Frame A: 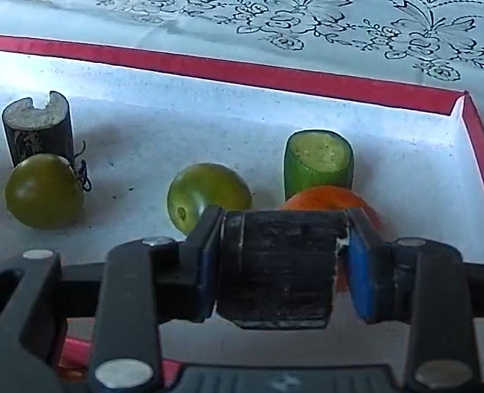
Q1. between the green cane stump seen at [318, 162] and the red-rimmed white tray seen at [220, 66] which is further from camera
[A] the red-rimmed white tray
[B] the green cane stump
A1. [A]

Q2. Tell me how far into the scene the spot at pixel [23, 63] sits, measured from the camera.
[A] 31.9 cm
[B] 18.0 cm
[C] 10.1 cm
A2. [A]

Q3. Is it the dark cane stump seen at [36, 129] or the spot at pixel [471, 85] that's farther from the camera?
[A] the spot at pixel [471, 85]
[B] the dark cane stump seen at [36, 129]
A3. [A]

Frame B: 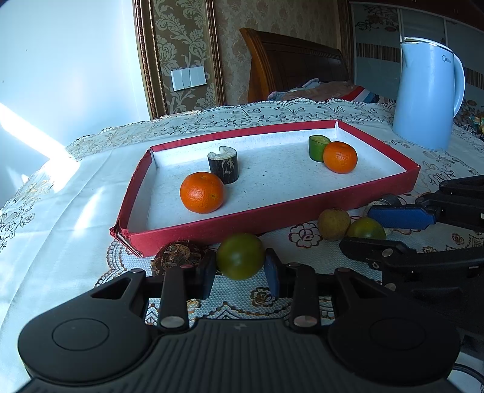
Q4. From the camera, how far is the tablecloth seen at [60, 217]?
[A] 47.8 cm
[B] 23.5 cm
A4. [B]

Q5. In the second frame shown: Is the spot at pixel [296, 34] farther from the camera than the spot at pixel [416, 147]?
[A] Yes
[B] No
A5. [A]

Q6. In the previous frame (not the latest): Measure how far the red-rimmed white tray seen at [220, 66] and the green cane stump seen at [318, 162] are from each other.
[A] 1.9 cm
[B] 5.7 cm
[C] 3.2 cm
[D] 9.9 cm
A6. [D]

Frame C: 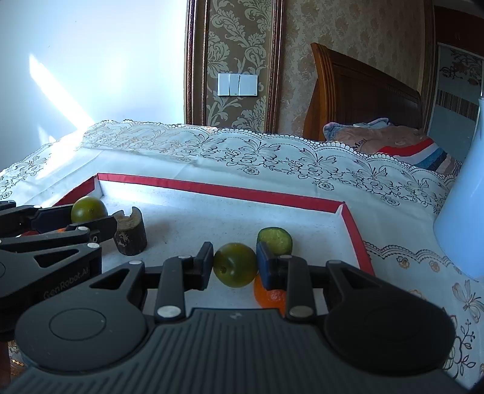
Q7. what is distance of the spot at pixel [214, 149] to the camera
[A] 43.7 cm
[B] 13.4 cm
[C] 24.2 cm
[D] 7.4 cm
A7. [A]

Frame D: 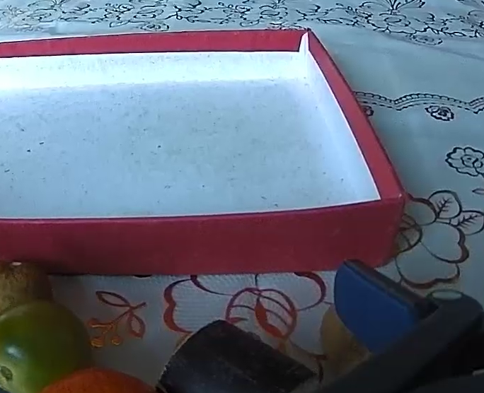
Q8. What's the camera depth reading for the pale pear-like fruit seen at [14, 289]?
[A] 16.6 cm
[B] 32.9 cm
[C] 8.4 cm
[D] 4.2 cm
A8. [A]

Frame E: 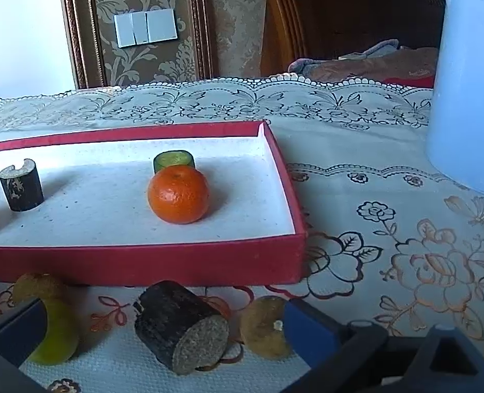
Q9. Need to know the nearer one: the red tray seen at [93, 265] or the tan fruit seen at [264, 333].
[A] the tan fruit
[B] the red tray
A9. [A]

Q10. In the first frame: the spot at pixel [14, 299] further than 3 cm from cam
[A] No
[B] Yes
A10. [B]

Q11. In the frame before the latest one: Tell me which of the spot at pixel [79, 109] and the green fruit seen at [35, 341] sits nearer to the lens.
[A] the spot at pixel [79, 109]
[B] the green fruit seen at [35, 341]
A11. [B]

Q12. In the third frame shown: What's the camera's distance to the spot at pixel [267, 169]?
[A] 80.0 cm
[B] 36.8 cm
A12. [B]

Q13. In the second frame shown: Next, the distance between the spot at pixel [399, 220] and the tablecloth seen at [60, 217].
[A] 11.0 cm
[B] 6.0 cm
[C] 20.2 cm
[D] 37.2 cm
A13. [D]

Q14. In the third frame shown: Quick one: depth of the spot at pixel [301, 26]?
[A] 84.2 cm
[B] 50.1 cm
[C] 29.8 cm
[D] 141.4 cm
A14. [A]

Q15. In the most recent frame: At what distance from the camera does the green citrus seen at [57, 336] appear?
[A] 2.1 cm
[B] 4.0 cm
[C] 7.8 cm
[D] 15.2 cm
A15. [D]

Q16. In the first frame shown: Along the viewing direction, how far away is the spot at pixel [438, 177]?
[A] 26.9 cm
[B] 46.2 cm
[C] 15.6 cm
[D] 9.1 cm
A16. [A]

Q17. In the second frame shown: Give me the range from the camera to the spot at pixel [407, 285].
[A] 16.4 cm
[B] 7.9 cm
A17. [B]

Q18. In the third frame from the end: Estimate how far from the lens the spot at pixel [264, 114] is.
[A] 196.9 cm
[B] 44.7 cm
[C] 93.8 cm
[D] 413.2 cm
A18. [C]

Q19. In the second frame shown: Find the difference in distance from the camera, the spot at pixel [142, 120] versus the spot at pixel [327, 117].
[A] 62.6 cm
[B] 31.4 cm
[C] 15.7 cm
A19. [B]

